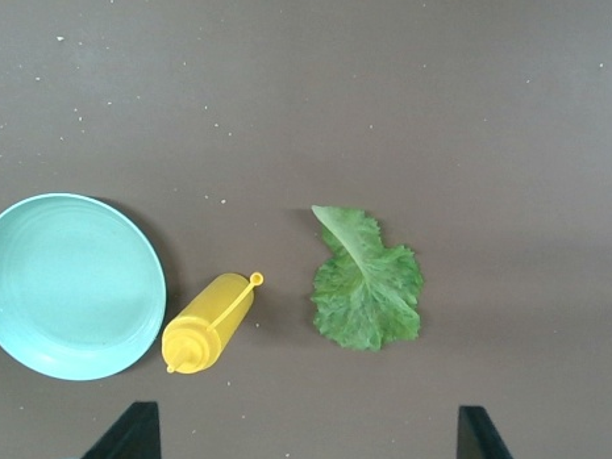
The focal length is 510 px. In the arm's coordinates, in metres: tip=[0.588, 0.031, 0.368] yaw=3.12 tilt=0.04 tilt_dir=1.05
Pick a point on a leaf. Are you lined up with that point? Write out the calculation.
Leaf: pixel (367, 288)
Spot straight below the gripper: (338, 242)
Offset right in the picture ≈ 0.029 m
Offset up in the picture ≈ -0.051 m
Picture right, in the arm's axes = (cos(yaw), sin(yaw)) = (cos(3.12), sin(3.12)) = (-1.000, 0.022)
Picture up, in the arm's axes = (-sin(yaw), cos(yaw)) = (-0.022, -1.000)
Move = offset right × picture right + offset up × picture up = 0.029 × (-1.000, 0.022) + (-0.051) × (-0.022, -1.000) = (-0.028, 0.052) m
Goal = tip + move = (0.588, 0.031) + (-0.028, 0.052) = (0.560, 0.083) m
Length of the move = √((-0.028)² + 0.052²) = 0.059 m
Lined up (within 0.02 m)? 0.059 ≥ 0.02, so no
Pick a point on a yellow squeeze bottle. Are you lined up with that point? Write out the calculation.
Yellow squeeze bottle: pixel (195, 338)
Spot straight below the gripper: (338, 242)
Offset right in the picture ≈ -0.108 m
Offset up in the picture ≈ -0.054 m
Picture right, in the arm's axes = (cos(yaw), sin(yaw)) = (cos(3.12), sin(3.12)) = (-1.000, 0.022)
Picture up, in the arm's axes = (-sin(yaw), cos(yaw)) = (-0.022, -1.000)
Move = offset right × picture right + offset up × picture up = -0.108 × (-1.000, 0.022) + (-0.054) × (-0.022, -1.000) = (0.109, 0.052) m
Goal = tip + move = (0.588, 0.031) + (0.109, 0.052) = (0.697, 0.083) m
Length of the move = √(0.109² + 0.052²) = 0.121 m
Lined up (within 0.02 m)? 0.121 ≥ 0.02, so no
